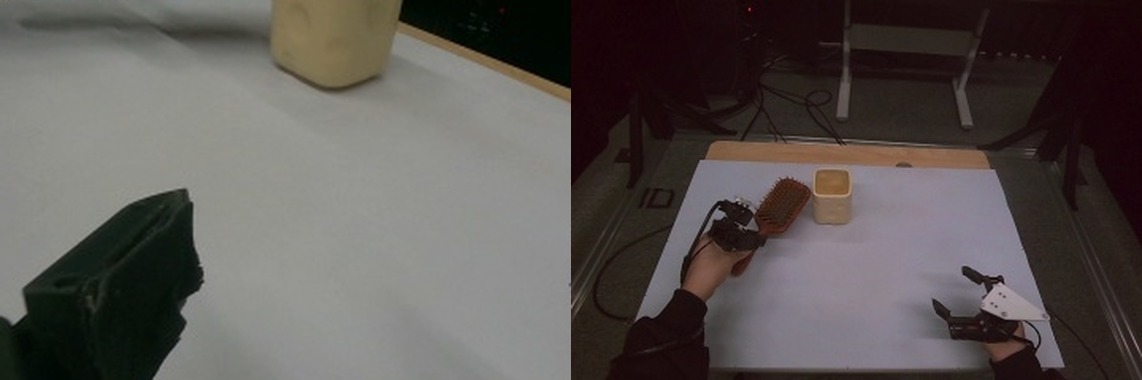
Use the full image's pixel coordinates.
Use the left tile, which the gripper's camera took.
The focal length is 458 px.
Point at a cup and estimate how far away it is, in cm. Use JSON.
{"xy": [340, 5], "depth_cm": 32.0}
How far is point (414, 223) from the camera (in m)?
0.25
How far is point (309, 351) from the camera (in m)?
0.17
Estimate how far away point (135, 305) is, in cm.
7.0
